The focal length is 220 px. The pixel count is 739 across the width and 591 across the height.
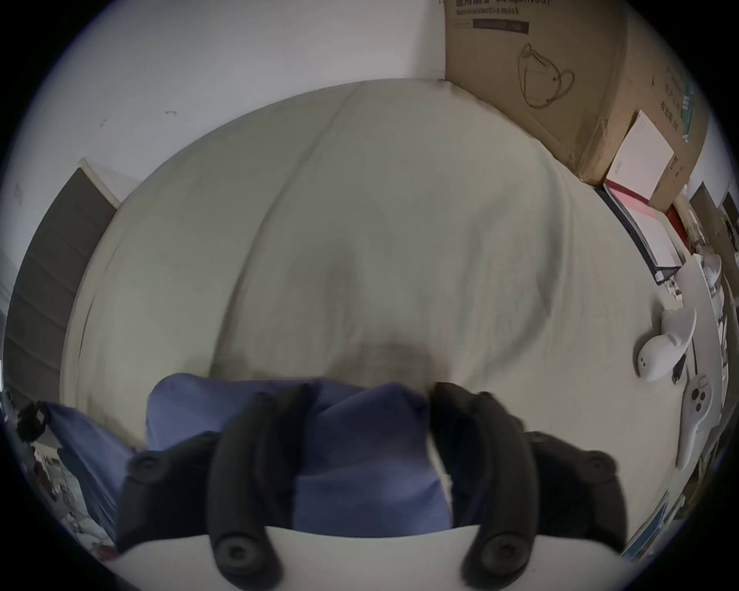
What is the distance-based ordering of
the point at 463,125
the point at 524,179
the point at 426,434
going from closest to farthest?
the point at 426,434 → the point at 524,179 → the point at 463,125

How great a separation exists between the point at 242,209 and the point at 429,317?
0.204 m

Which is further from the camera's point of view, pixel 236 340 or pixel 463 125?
pixel 463 125

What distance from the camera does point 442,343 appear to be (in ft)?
0.376

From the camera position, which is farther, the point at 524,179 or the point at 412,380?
the point at 524,179

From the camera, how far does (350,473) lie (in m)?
0.083

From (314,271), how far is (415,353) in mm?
84

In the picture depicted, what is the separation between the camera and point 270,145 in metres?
0.259

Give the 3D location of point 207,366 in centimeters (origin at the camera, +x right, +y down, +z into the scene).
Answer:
(-11.3, 5.0, 12.1)

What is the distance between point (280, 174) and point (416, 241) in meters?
0.176

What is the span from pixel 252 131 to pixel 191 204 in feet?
0.781

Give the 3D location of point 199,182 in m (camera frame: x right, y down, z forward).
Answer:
(-0.278, -0.184, 0.254)

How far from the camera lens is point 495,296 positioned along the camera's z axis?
0.402 ft

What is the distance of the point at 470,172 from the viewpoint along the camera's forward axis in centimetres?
17.8

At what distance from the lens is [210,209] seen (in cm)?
20.4

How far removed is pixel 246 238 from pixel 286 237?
43 millimetres

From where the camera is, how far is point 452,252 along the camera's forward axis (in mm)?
139

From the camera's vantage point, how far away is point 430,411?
10.5cm

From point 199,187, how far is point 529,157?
1.546ft

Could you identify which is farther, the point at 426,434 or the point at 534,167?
the point at 534,167

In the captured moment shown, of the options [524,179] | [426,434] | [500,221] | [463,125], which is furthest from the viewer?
[463,125]

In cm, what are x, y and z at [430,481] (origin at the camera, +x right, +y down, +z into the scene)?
(3.2, 9.5, 8.3)

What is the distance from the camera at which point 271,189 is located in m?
0.197
